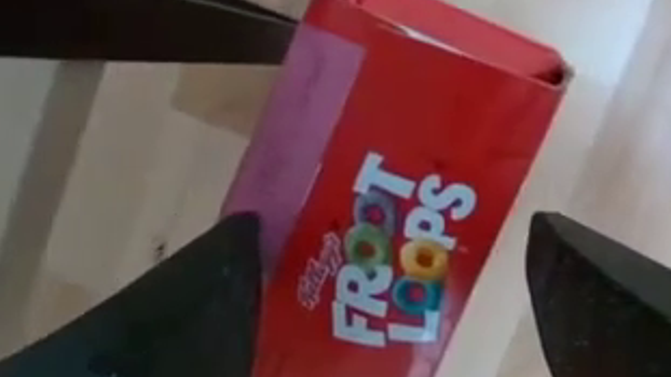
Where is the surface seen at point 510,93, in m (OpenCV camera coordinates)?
(0.025, -0.014, 0.100)

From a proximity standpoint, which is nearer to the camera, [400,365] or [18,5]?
[18,5]

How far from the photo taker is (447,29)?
0.121 metres

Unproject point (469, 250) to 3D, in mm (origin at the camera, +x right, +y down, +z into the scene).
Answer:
(20, 9, 106)

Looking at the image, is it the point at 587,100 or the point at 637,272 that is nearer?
the point at 637,272

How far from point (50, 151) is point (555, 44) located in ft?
0.581

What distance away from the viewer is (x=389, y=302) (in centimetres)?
10.7

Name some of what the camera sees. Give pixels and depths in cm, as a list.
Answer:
- red cereal box (402, 281): 10.6 cm

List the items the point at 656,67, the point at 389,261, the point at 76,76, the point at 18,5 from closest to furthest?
the point at 18,5, the point at 389,261, the point at 656,67, the point at 76,76

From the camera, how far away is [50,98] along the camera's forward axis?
247mm

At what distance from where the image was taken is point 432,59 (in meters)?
0.100

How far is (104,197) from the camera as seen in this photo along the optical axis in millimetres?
249

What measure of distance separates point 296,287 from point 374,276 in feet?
0.039

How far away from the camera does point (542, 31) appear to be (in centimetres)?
21.5

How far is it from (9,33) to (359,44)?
4.8 cm

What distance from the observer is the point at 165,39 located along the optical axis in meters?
0.113

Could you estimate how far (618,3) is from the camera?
20.9cm

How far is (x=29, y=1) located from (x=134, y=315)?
3.7 cm
